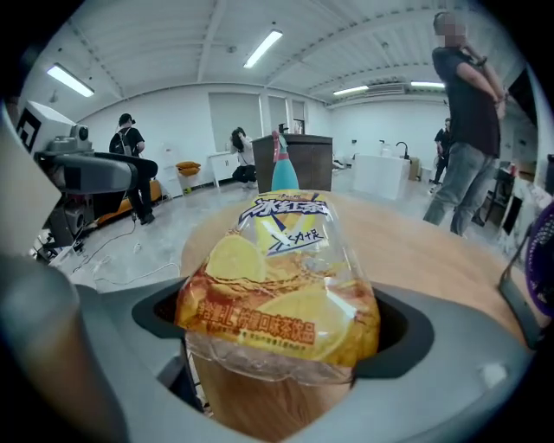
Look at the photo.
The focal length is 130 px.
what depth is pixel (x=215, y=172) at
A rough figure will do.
about 117in

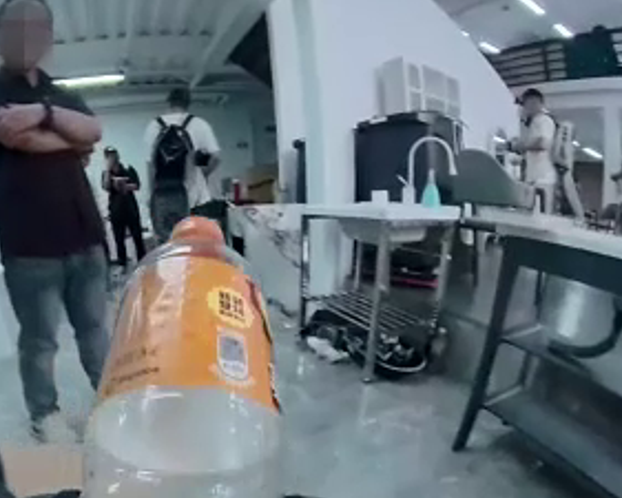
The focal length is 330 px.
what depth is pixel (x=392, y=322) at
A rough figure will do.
about 69in

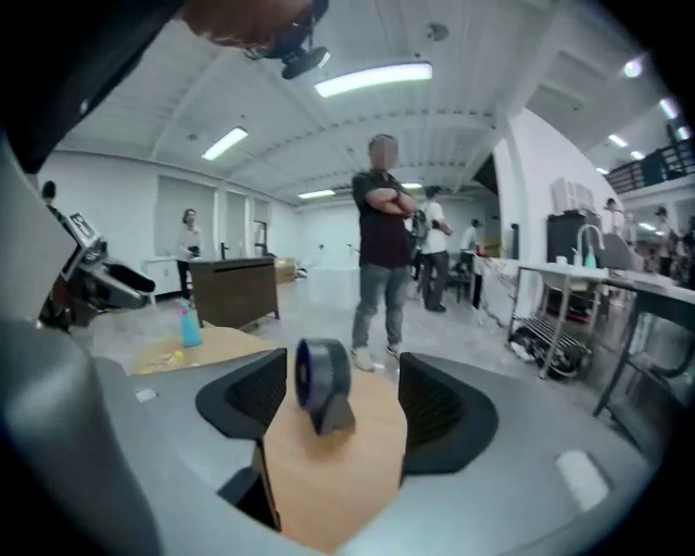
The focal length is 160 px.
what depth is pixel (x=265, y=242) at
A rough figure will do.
about 198in

